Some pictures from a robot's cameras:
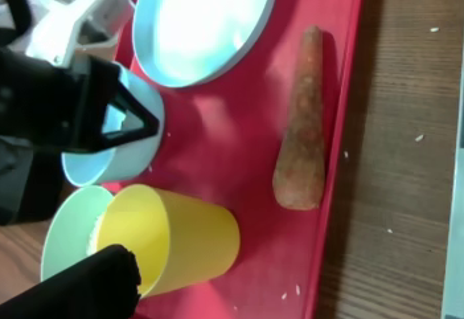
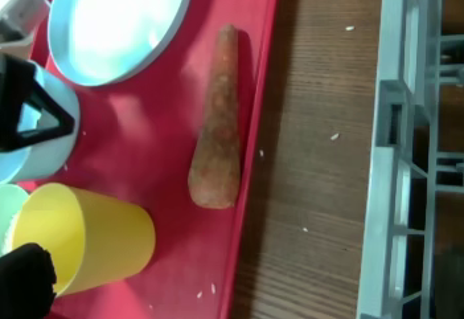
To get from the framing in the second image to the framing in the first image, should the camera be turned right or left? left
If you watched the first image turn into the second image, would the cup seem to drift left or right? left
